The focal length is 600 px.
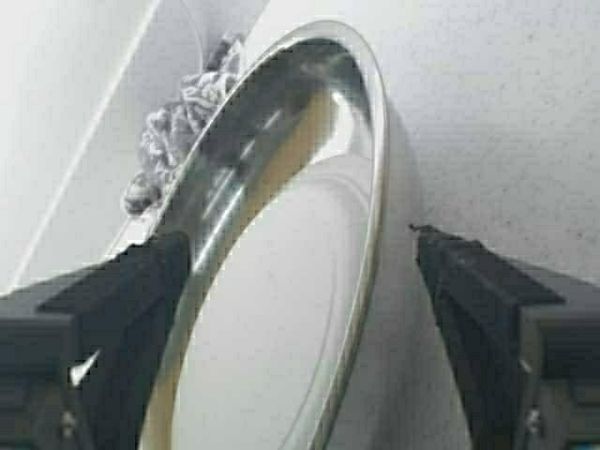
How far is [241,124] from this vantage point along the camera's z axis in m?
0.34

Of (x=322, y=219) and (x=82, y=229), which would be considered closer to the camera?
(x=322, y=219)

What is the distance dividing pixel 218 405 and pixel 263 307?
5.4 cm

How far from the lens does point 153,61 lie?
633 mm

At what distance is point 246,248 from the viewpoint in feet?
1.10

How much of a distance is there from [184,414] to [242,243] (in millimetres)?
99

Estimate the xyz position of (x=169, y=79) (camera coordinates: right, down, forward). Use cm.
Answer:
(-17.1, -14.0, 64.7)

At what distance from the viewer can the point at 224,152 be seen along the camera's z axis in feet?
1.18

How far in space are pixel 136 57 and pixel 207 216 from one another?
0.33 meters

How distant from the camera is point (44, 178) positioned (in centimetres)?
75.6

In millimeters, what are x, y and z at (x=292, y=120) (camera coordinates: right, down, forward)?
(-20, -48, 325)

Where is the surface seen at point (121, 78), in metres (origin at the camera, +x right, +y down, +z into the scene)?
(-0.223, -0.141, 0.646)

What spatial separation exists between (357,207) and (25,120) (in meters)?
0.59

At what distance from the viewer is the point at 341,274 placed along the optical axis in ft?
0.79

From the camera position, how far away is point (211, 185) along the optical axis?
0.37 metres

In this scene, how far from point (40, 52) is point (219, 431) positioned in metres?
0.51

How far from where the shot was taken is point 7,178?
2.529ft

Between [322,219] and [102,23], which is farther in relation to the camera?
[102,23]

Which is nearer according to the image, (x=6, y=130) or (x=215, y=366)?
(x=215, y=366)

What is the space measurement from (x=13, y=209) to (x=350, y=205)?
27.74 inches

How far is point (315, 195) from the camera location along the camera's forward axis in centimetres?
28.5
